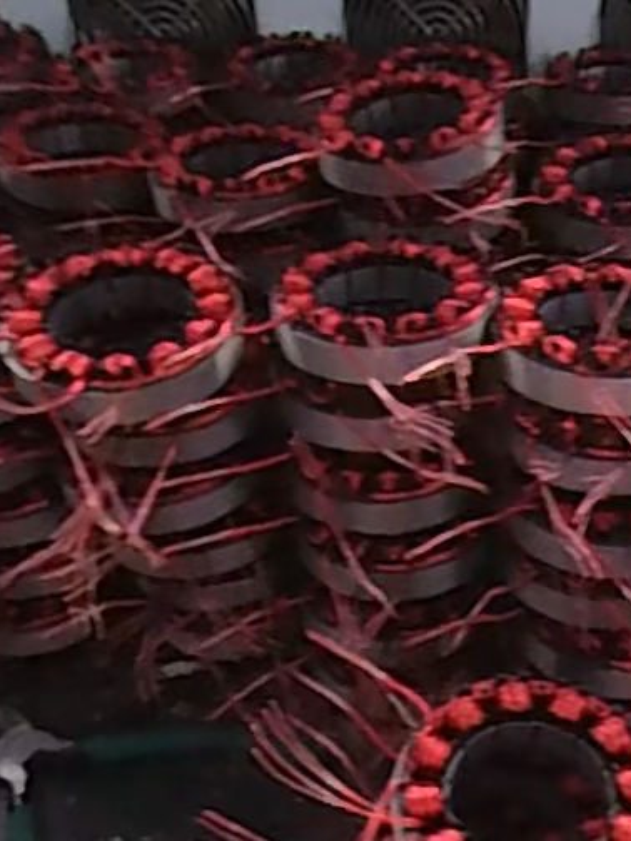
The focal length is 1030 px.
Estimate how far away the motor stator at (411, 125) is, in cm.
48.4
